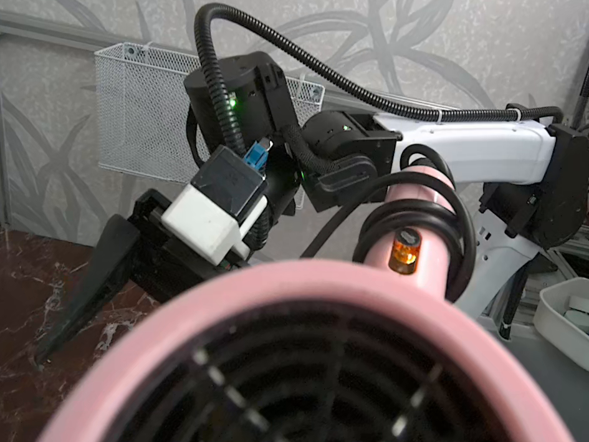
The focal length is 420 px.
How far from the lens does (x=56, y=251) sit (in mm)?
816

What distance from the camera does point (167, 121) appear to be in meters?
0.728

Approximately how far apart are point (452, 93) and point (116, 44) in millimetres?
559

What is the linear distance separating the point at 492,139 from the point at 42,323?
675 mm

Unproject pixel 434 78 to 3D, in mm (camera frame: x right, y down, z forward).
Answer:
(241, -230, 679)

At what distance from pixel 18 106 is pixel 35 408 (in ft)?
1.649

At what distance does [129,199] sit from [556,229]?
0.739 meters

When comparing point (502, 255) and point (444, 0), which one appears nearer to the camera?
point (502, 255)

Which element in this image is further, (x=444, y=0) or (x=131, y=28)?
(x=131, y=28)

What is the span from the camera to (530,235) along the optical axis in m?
0.440

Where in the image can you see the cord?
(414, 213)

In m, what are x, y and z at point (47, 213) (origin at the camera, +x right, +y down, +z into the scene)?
(-0.500, -0.022, 0.893)

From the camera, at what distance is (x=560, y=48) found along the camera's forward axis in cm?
63.3

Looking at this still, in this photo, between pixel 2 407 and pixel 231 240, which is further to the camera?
pixel 2 407

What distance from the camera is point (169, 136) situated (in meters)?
0.739

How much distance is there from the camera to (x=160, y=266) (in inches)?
11.16

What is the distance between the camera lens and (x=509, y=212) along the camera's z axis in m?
0.443

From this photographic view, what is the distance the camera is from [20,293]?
723 mm
